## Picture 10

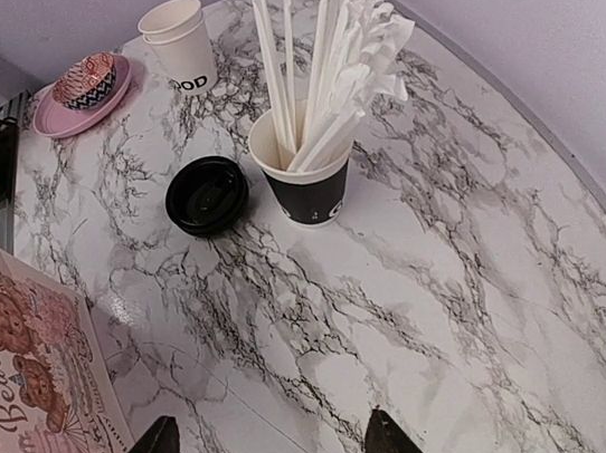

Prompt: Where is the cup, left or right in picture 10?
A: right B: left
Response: B

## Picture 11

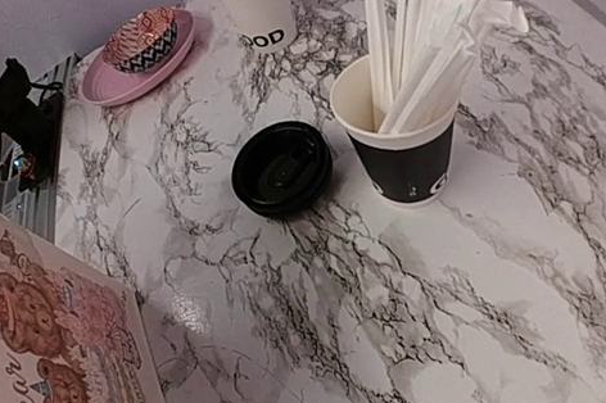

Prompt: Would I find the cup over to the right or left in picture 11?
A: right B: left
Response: A

